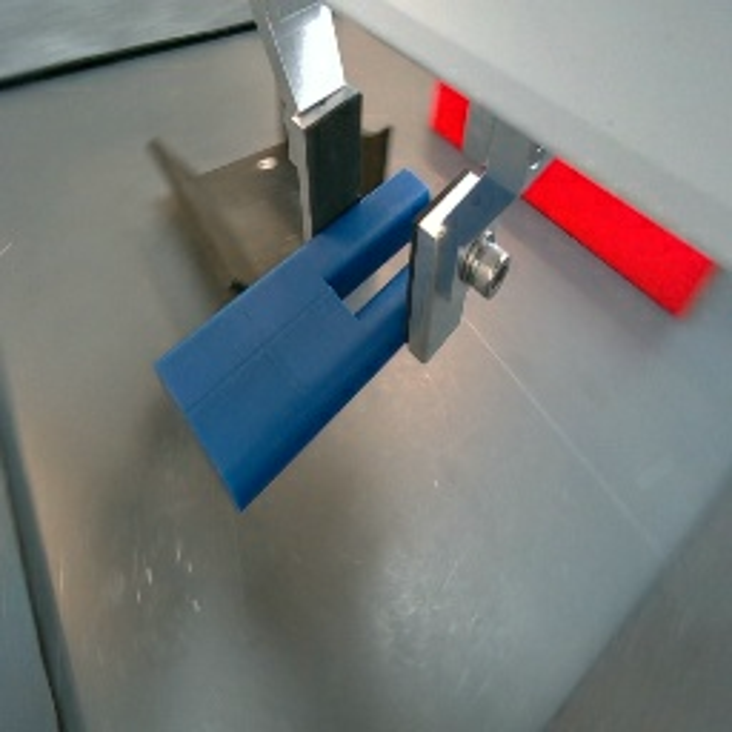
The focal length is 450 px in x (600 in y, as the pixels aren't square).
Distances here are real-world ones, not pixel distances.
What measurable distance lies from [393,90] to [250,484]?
384 millimetres

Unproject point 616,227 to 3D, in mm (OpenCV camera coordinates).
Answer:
(182, -73, 311)

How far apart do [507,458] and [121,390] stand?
0.211m

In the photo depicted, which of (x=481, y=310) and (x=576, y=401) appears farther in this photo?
(x=481, y=310)

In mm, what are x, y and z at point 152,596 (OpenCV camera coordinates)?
(-89, 75, 192)

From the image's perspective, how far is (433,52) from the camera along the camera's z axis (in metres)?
0.077

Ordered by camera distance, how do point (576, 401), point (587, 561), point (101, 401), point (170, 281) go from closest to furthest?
point (587, 561)
point (101, 401)
point (576, 401)
point (170, 281)

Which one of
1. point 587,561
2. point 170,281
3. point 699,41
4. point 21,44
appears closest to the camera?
point 699,41

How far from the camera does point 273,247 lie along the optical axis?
29.5 centimetres

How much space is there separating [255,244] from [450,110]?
0.195 meters

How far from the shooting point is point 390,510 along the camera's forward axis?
22.0 centimetres

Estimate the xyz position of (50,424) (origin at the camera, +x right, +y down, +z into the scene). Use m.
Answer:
(-0.158, 0.023, 0.227)

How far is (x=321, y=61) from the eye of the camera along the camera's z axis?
13.5 centimetres

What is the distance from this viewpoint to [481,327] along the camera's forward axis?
285 mm

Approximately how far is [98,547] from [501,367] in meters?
0.225

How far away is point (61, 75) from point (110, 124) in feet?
0.261

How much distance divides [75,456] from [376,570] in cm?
15.4

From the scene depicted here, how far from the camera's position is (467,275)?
127 mm

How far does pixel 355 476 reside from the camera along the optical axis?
22.7 cm

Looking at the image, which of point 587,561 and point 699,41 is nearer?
point 699,41

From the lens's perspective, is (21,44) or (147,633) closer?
(147,633)

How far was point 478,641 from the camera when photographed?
0.193 meters

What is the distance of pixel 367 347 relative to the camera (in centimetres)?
13.8
